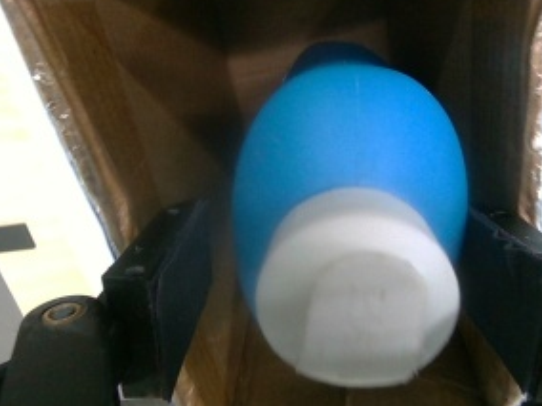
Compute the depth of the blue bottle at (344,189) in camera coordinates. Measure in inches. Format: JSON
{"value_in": 2.8}
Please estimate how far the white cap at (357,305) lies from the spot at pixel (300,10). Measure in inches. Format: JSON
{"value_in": 8.0}
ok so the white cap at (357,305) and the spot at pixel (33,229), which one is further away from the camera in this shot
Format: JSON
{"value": "spot at pixel (33,229)"}
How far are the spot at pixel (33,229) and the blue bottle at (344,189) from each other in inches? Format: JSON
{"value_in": 12.2}
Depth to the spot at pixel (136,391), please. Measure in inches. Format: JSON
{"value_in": 2.9}
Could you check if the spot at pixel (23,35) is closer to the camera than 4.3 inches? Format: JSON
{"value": true}
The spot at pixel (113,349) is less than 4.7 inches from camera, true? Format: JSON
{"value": true}
